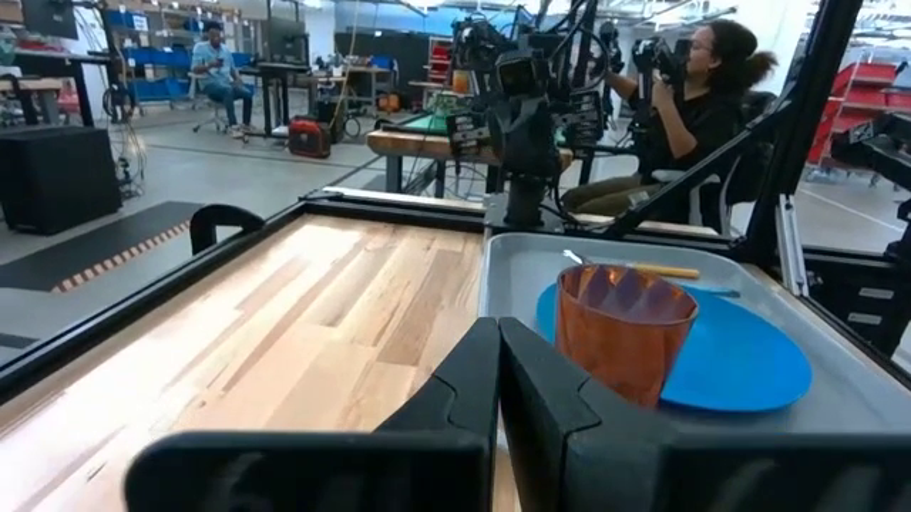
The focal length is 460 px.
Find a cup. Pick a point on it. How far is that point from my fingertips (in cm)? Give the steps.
Where the fingertips would meet: at (501, 340), depth ≈ 11.0 cm
Cup: at (612, 324), depth ≈ 28.0 cm
Ahead = object depth − fingertip depth = 28.0 − 11.0 = 17.0 cm
Right of the fingertips ≈ 8.4 cm
Down from the fingertips ≈ 2.1 cm
Total distance = √(ahead² + right² + down²) = √(17.0² + 8.4² + 2.1²) = 19.1 cm
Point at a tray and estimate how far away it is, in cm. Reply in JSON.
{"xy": [856, 400], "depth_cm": 39.6}
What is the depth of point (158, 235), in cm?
281.4
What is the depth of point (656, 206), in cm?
70.7
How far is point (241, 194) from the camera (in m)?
3.654
